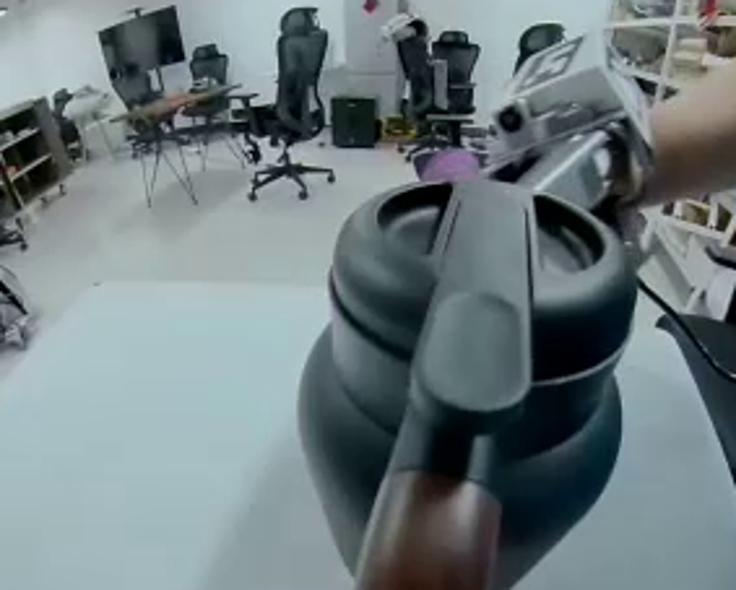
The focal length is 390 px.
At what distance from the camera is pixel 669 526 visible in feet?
0.732

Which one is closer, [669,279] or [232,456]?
[232,456]

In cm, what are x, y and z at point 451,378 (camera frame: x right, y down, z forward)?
(2.0, 1.9, 9.1)

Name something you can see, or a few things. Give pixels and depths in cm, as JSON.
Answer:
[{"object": "handle", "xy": [427, 562], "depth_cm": 7.2}]

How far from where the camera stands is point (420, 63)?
308.6 cm

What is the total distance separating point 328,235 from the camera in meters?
2.452

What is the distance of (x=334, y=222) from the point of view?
2593 millimetres

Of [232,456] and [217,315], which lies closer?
[232,456]

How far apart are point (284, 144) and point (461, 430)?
3.109 m

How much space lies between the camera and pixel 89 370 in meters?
0.397

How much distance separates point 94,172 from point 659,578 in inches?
219.01

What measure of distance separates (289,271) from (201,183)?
1842mm

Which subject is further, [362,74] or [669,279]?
[362,74]

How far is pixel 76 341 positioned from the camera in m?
0.441

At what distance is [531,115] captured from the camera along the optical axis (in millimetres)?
272

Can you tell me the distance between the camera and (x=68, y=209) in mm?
3417

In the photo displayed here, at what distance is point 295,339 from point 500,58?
14.494 ft

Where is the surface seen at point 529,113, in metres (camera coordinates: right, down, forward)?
(0.111, -0.134, 0.273)
